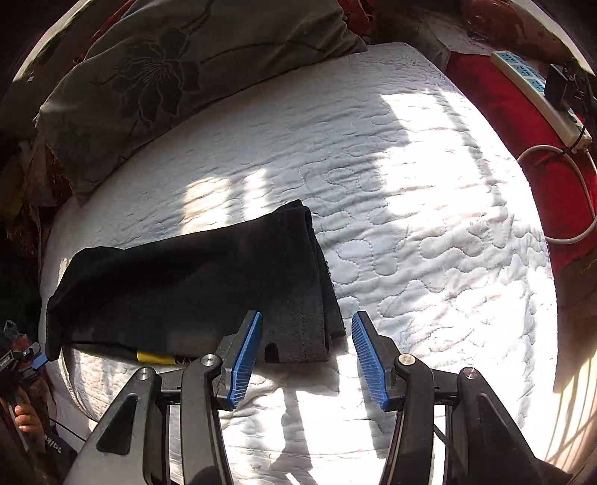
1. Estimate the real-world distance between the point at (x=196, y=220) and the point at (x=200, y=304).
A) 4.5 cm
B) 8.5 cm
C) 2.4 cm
B
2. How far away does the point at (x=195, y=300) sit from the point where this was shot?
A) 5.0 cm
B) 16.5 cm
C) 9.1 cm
B
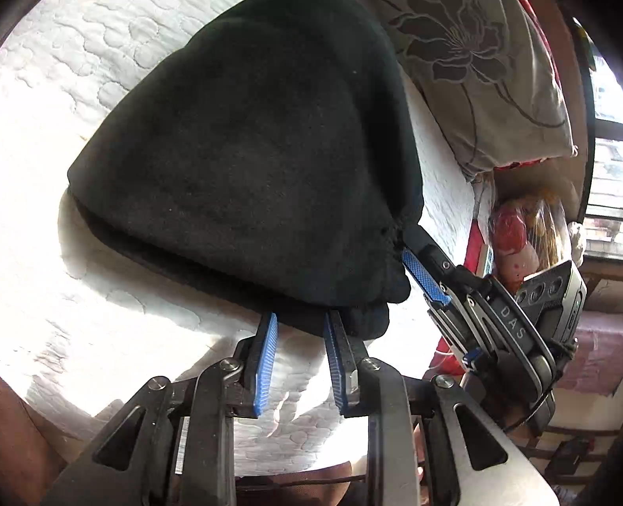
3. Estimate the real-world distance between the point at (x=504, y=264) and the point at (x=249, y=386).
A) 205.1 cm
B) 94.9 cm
B
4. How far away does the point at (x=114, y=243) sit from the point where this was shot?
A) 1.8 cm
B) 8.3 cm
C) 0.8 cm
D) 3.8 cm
B
